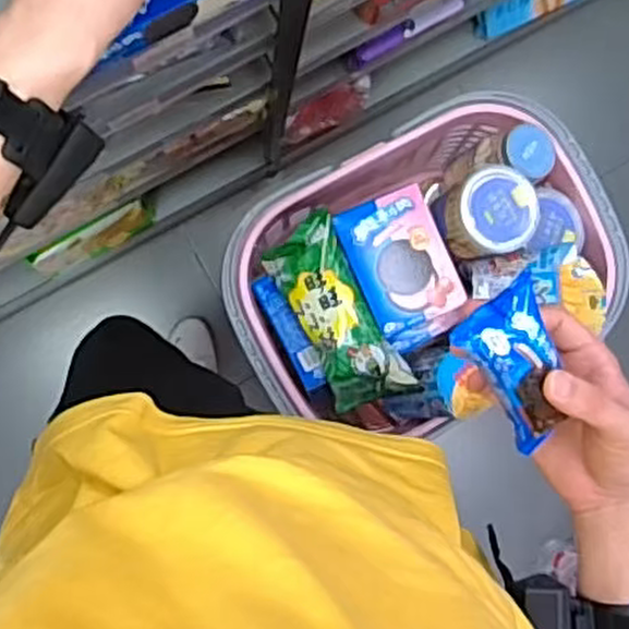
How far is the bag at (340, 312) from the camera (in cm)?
86.4
